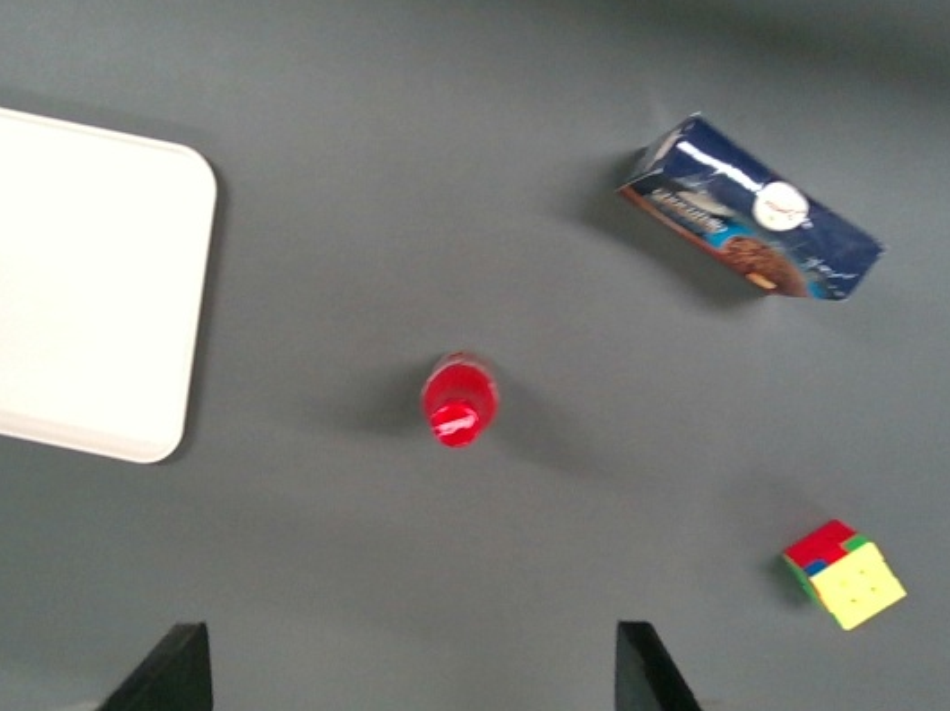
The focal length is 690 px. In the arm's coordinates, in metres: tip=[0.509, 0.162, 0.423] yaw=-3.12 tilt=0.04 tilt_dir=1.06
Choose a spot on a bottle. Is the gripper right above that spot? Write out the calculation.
Bottle: at (459, 396)
Where the gripper would land: (443, 420)
Offset right in the image ≈ 0.010 m
Offset up in the image ≈ 0.010 m
Image right, in the arm's axes = (cos(yaw), sin(yaw)) = (cos(-3.12), sin(-3.12)) = (-1.000, -0.022)
Image up, in the arm's axes = (-sin(yaw), cos(yaw)) = (0.022, -1.000)
Move = offset right × image right + offset up × image up = 0.010 × (-1.000, -0.022) + 0.010 × (0.022, -1.000) = (-0.010, -0.010) m
Goal = tip + move = (0.509, 0.162) + (-0.010, -0.010) = (0.499, 0.152) m
Length of the move = √((-0.010)² + (-0.010)²) = 0.014 m
Lined up (within 0.02 m)? 0.014 < 0.02, so yes
